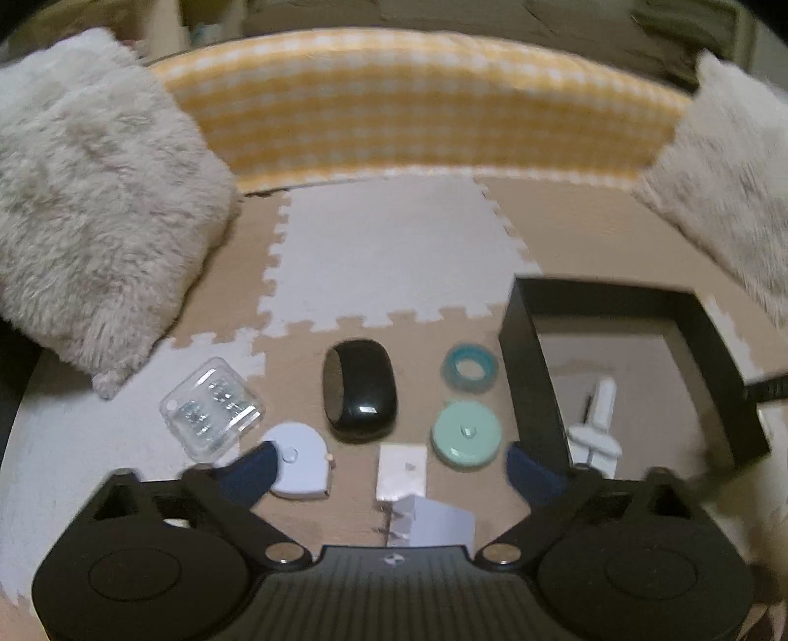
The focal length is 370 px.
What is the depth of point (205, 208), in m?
0.34
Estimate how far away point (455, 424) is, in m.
0.25
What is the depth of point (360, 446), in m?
0.26
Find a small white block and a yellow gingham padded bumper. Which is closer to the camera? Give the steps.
Small white block: at (401, 468), depth ≈ 22.4 cm
Yellow gingham padded bumper: at (418, 103), depth ≈ 40.0 cm
Depths: 22.4 < 40.0
Closer: small white block
